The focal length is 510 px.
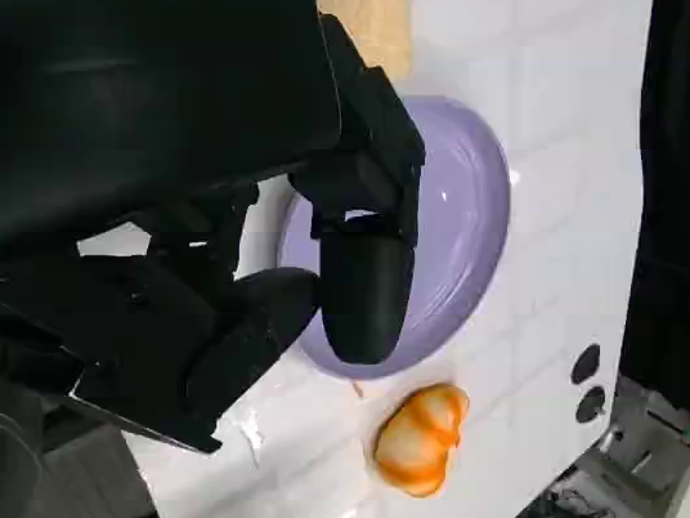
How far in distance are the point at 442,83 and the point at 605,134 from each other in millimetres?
216

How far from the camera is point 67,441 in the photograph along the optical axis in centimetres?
97.3

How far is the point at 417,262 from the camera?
0.37 meters

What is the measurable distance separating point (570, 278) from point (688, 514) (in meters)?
0.83

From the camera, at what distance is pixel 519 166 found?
0.41m

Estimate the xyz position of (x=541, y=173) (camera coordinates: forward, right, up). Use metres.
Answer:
(0.432, 0.167, 0.073)

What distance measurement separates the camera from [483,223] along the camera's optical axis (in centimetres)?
38.8

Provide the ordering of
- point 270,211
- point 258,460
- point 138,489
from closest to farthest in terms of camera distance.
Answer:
point 270,211 → point 258,460 → point 138,489

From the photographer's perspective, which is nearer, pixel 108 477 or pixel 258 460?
pixel 258 460

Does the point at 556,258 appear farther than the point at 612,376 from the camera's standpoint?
No

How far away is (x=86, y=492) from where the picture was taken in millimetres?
1034

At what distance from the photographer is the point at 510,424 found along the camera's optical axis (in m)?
0.56

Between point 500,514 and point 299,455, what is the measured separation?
15.06 inches

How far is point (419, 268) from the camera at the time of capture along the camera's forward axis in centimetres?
37.6

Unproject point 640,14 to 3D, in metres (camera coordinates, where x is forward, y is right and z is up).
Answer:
(0.432, 0.252, 0.209)

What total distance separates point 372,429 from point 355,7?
1.063 ft

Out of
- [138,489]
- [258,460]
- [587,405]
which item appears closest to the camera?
[258,460]

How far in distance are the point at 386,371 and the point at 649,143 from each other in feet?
2.06

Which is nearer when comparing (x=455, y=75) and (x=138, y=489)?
(x=455, y=75)

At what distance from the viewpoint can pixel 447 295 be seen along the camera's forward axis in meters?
0.40

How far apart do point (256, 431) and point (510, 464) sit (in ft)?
1.23

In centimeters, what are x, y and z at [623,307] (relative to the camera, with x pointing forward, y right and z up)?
(61.5, 34.2, -6.0)

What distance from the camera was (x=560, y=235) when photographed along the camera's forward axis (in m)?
0.48
